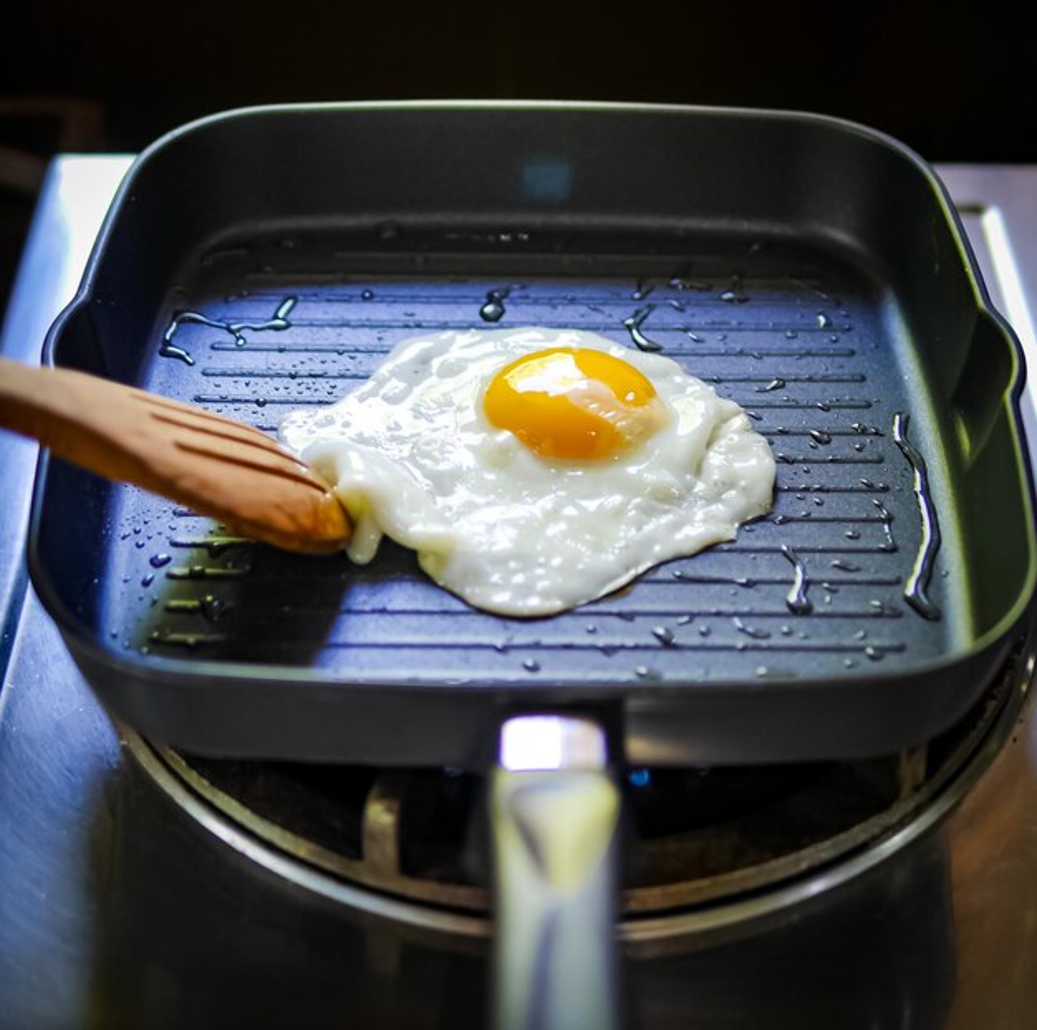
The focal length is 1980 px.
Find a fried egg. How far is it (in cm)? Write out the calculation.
Location: (535, 464)
Opposite edges: (284, 441), (774, 474)
Size in pixels = sqrt((774 - 284)**2 + (474 - 441)**2) = 491 px
Physical size ~ 12.0 cm
Depth = focal length * physical size / size in pixels = 1980 * 12.0 / 491 = 48.4 cm
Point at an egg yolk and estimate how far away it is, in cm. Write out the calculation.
Location: (573, 404)
Opposite edges: (486, 394), (665, 413)
Size in pixels = sqrt((665 - 486)**2 + (413 - 394)**2) = 180 px
Physical size ~ 4.4 cm
Depth = focal length * physical size / size in pixels = 1980 * 4.4 / 180 = 48.4 cm
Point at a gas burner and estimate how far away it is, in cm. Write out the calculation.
Location: (666, 823)
Opposite edges: (202, 823), (964, 790)
Size in pixels = sqrt((964 - 202)**2 + (823 - 790)**2) = 763 px
Physical size ~ 16.7 cm
Depth = focal length * physical size / size in pixels = 1980 * 16.7 / 763 = 43.3 cm
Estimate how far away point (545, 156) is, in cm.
54.9
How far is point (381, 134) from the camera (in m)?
0.55
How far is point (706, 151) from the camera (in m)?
0.55
